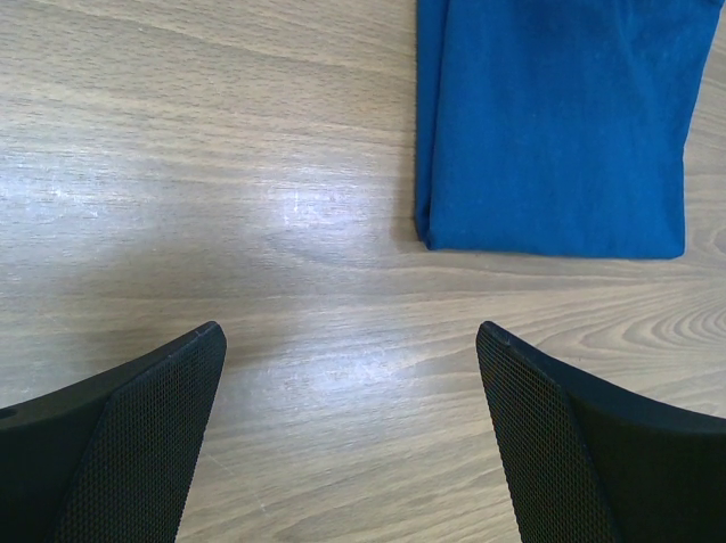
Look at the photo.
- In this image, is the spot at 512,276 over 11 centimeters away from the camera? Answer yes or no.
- yes
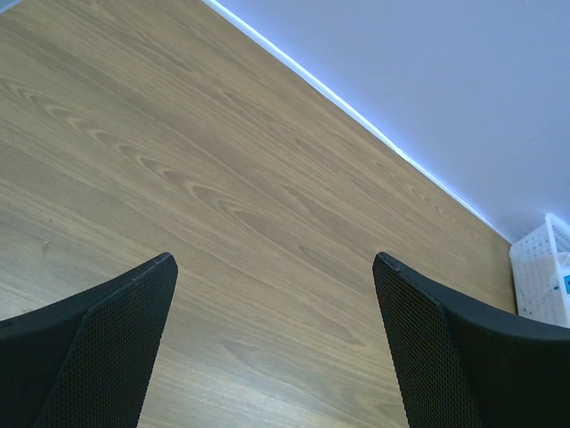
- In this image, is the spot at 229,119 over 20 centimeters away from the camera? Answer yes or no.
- yes
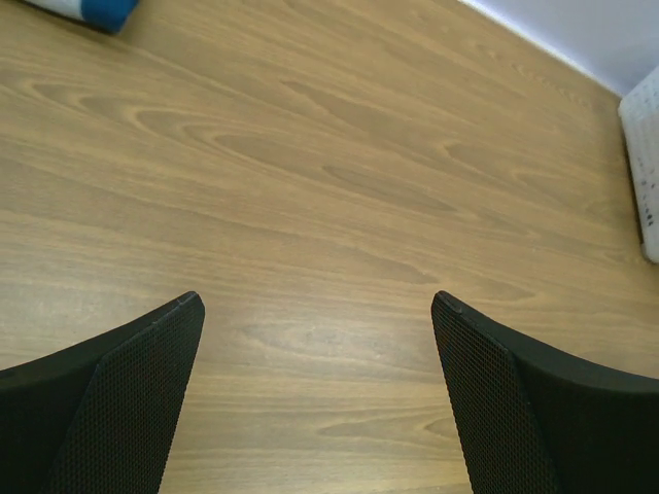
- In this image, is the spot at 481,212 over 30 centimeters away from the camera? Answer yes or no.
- yes
